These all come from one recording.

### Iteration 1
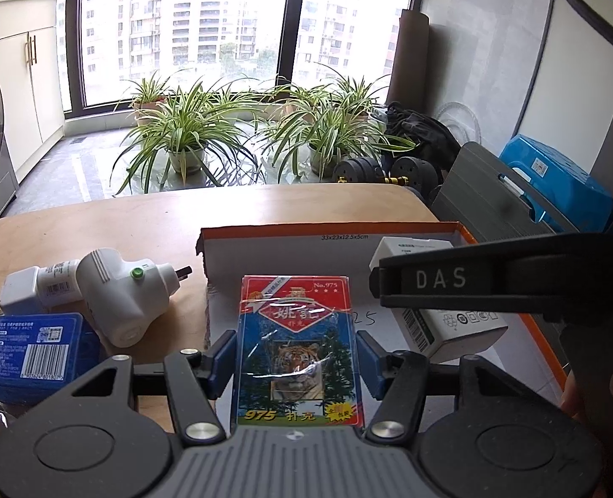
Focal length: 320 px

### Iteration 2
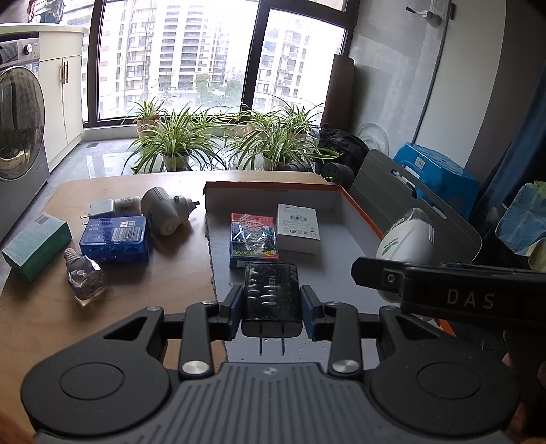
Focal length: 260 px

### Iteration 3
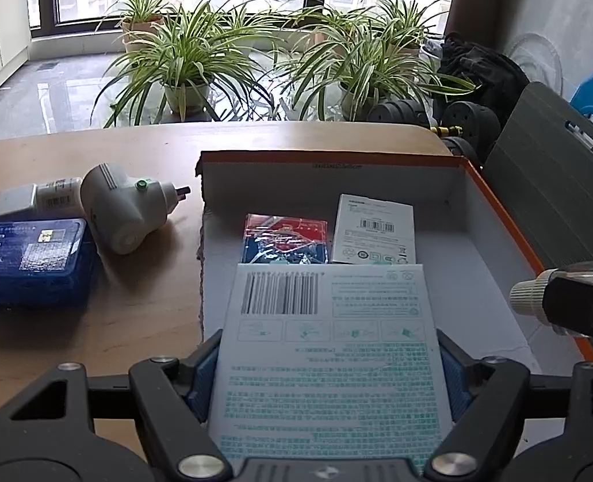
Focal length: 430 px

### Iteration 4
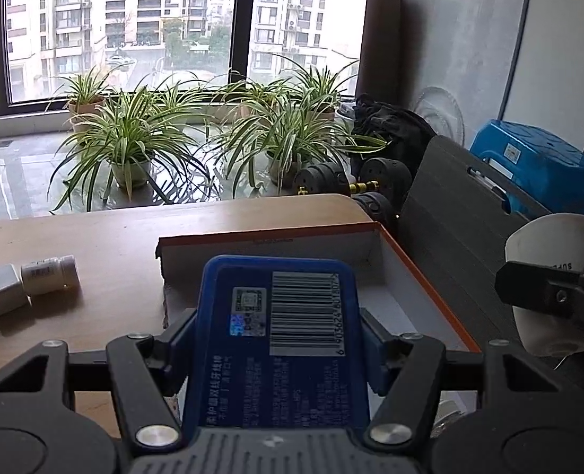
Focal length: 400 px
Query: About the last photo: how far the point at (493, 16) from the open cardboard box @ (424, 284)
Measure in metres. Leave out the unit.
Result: 1.294
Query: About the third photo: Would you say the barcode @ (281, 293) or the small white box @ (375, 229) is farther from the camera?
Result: small white box
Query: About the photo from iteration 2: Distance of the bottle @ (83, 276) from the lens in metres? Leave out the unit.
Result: 0.214
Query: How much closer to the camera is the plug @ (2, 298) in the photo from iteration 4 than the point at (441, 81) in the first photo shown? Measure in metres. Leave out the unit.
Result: 1.055
